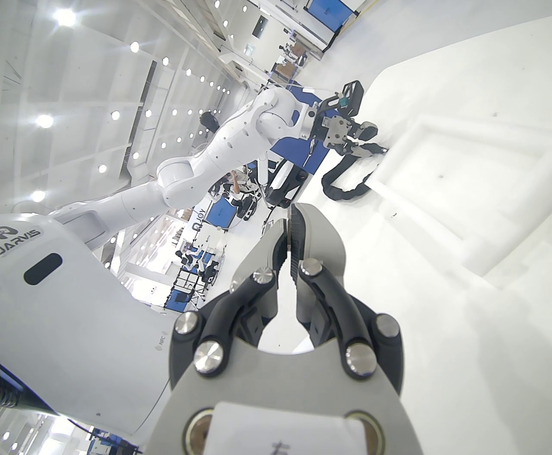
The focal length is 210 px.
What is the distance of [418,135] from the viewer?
1.208 feet

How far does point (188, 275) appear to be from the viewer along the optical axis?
4.316m

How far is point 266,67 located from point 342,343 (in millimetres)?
7818

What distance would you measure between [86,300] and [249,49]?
306.48 inches

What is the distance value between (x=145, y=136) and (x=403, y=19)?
213.78 inches

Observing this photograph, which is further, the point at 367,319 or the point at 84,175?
the point at 84,175

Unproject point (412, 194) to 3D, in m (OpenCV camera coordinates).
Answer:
(0.231, -0.040, 0.347)

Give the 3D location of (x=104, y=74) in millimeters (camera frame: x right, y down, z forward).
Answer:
(-2917, -2442, 3264)

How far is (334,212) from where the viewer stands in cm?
54.2

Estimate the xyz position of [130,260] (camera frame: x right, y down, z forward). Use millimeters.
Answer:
(-3517, 1013, 4878)

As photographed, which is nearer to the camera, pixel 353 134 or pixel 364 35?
pixel 353 134

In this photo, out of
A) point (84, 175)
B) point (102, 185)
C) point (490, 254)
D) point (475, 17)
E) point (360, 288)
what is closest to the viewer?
point (490, 254)

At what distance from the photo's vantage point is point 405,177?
0.375 meters

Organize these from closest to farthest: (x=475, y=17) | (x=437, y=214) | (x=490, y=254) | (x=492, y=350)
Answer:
(x=492, y=350)
(x=490, y=254)
(x=437, y=214)
(x=475, y=17)

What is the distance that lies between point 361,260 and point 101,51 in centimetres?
480.7

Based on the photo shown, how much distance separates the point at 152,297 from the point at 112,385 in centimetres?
556.8

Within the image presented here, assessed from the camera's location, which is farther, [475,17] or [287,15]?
[287,15]

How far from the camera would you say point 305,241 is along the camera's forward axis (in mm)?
102

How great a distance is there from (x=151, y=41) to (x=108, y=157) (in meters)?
2.490

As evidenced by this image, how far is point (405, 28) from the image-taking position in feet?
6.722

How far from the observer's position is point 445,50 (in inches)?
17.01

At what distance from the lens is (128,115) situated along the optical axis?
4.195 m

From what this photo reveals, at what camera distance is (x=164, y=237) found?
17.432 ft
